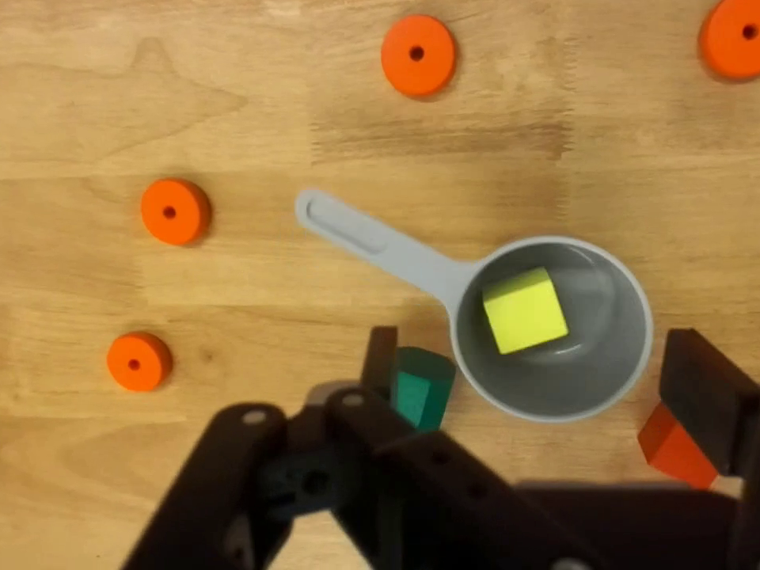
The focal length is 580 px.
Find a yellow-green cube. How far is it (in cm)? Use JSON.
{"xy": [527, 316], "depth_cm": 28.0}
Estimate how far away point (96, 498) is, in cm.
38.6
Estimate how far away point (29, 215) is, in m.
0.342
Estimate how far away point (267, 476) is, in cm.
10.3
